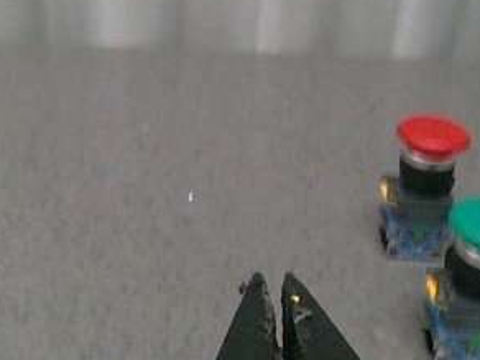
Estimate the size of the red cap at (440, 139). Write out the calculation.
True size ≈ 3.5 cm
Endpoints: (404, 121), (463, 151)
Size in pixels = √((463 − 404)² + (151 − 121)²) = 66 px
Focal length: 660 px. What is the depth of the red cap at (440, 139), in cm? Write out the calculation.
Depth = focal length × true size / size in pixels = 660 × 3.5 / 66 = 35.0 cm
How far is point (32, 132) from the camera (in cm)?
51.3
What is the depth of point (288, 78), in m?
0.629
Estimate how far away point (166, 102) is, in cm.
56.7
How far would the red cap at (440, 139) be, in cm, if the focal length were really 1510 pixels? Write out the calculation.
Depth = focal length × true size / size in pixels = 1510 × 3.5 / 66 = 80.1 cm
